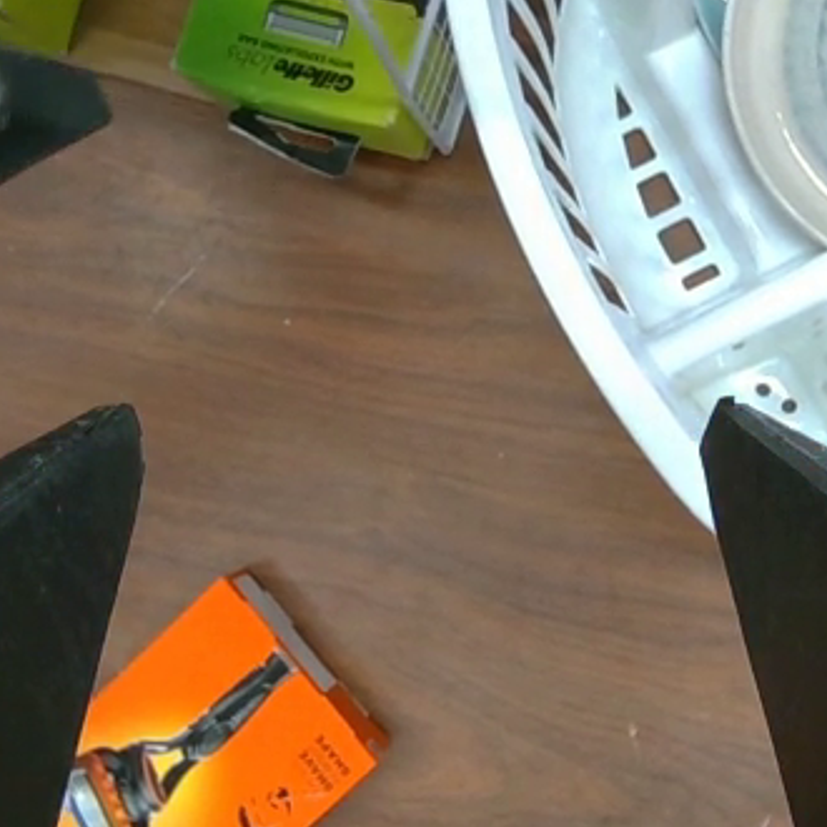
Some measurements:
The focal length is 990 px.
Is the box near 226,740 to the right of the robot's fingers?
Answer: no
Would a 9 centimetres advance along the gripper axis move the fingertips beyond the level of the box near 226,740?
Answer: yes
